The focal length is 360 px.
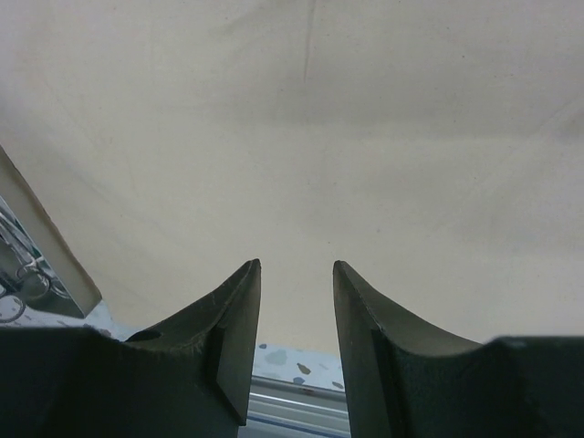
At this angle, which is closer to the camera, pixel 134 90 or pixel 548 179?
pixel 548 179

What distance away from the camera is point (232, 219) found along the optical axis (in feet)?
0.853

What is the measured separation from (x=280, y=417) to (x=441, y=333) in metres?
0.427

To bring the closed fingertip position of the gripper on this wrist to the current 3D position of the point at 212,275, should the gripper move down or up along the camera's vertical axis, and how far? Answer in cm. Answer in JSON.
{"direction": "down", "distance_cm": 2.5}

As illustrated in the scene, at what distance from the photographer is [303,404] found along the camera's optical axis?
40.7 cm

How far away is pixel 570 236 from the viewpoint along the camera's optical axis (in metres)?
0.199

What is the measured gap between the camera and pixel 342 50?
0.567 feet

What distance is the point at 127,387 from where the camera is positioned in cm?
4.3

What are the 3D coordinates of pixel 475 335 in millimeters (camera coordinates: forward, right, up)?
(265, 131, -82)

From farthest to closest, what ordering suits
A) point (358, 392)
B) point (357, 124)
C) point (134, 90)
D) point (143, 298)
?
point (143, 298) > point (134, 90) > point (357, 124) > point (358, 392)

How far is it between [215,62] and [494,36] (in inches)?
5.33

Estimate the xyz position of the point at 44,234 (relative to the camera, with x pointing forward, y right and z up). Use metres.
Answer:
(0.324, -0.233, -0.009)

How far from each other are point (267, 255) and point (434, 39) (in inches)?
6.97

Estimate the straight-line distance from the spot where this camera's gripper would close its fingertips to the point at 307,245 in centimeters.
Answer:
10.6

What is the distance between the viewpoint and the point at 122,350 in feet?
0.136

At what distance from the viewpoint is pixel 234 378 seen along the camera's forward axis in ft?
0.302

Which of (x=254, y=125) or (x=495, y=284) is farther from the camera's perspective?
(x=495, y=284)

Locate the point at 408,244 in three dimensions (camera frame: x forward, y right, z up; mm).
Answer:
(231, 70, -12)

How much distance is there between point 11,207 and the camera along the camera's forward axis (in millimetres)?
298

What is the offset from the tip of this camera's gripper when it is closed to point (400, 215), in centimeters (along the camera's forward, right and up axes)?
(7.1, 6.3, 2.3)

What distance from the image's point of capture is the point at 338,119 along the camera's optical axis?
0.638 ft

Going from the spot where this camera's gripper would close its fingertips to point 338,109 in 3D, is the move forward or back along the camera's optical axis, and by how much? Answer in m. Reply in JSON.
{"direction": "forward", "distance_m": 0.041}

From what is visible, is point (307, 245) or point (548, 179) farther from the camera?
point (307, 245)

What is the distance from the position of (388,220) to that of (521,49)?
11.0 centimetres

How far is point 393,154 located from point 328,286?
12.0cm

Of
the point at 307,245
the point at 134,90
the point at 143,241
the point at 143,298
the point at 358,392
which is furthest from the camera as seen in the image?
the point at 143,298

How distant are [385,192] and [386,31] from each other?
0.087m
